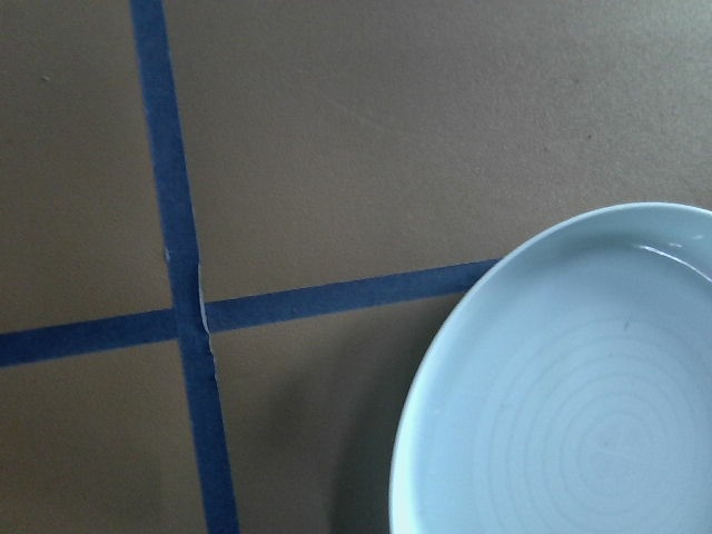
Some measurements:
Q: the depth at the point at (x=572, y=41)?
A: Around 213 mm.
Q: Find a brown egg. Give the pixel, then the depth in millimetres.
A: I'd need a view that shows the brown egg, and this one doesn't.
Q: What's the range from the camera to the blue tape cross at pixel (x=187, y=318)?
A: Looks like 182 mm.
